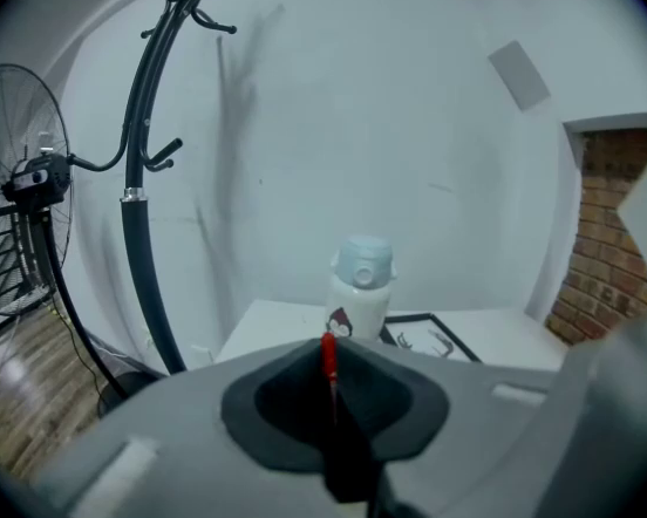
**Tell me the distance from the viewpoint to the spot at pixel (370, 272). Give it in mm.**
187 mm.

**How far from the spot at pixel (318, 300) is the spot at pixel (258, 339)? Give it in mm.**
254 mm.

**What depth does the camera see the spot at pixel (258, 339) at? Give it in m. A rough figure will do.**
0.26 m.

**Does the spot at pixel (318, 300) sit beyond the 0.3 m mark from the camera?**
Yes.

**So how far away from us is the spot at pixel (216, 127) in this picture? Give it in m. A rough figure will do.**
0.35 m.

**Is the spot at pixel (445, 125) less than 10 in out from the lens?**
No.

